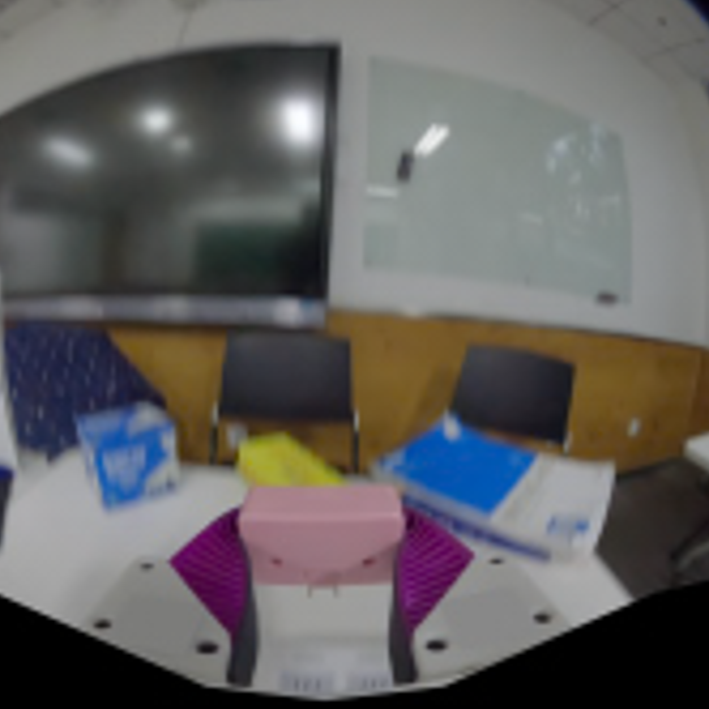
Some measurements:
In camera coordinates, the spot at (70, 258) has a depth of 1.16 metres.
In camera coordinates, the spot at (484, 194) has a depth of 1.43 metres.
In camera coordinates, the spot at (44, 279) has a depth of 1.15 metres.
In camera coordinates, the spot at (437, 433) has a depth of 0.58 metres.
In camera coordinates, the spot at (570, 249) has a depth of 1.53 metres.
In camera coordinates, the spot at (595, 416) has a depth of 1.75 metres.
